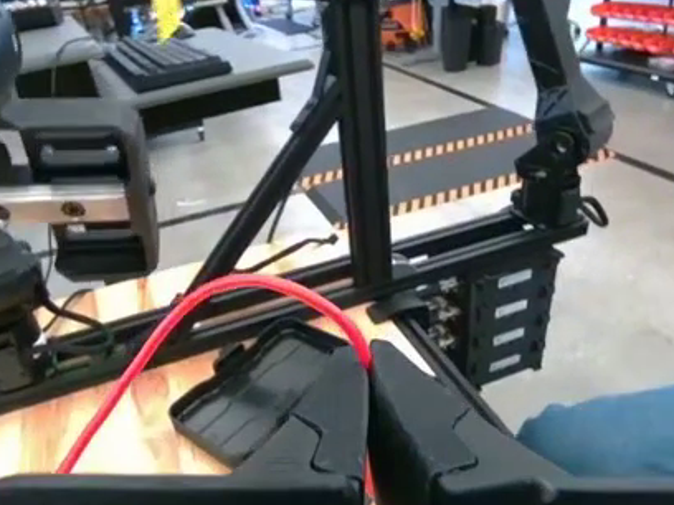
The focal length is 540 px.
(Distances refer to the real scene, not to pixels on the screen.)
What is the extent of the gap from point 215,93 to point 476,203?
5.381ft

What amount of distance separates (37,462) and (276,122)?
3.33m

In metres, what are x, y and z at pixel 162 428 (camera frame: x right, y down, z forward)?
(-0.151, 0.152, 0.452)

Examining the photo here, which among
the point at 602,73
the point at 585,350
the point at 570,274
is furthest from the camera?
the point at 602,73

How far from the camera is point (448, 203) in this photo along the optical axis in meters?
2.33

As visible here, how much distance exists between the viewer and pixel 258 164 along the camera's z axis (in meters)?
3.00

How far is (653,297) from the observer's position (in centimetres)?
172.0

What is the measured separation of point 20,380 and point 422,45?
15.893 feet

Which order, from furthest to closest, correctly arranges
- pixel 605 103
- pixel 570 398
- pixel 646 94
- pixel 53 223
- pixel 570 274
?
pixel 646 94
pixel 570 274
pixel 570 398
pixel 605 103
pixel 53 223

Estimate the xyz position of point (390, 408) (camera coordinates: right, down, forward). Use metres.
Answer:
(0.008, 0.023, 0.079)

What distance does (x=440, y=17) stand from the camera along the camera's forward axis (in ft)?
14.35

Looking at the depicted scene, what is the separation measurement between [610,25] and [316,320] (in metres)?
3.99

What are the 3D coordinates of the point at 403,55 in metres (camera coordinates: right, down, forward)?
(0.577, -1.715, 4.747)

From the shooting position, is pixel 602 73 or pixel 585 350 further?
pixel 602 73

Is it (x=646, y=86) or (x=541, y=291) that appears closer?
(x=541, y=291)

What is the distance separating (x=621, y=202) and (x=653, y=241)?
318mm

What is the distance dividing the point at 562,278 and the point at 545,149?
1.37 meters

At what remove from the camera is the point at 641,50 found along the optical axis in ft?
11.52

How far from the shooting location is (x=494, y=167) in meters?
2.59

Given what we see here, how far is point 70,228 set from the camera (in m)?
0.17

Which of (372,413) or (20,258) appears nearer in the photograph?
(372,413)

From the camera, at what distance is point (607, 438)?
1.608ft

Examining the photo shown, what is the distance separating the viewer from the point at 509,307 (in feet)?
2.12
